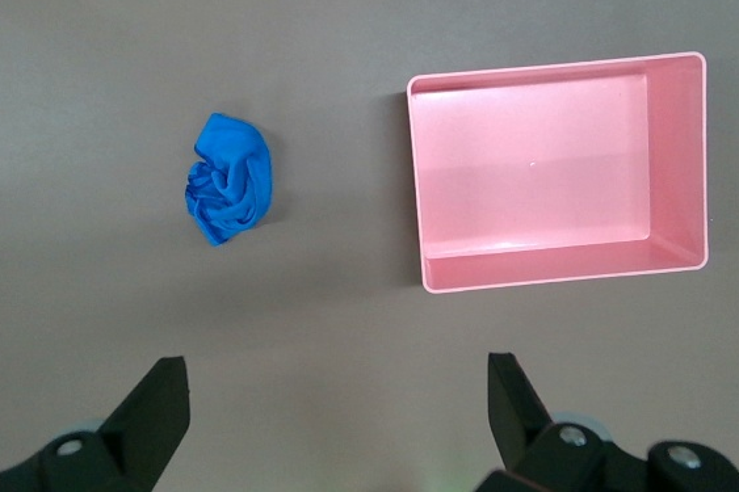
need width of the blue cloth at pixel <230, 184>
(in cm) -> 10.1 centimeters.
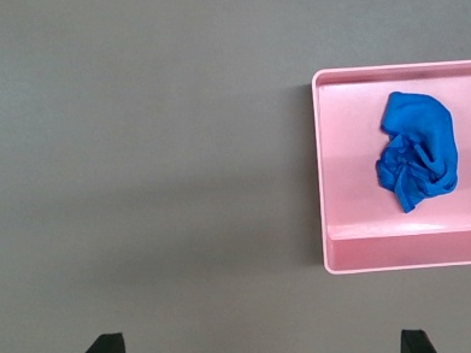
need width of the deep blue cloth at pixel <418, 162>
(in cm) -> 9.3 centimeters.
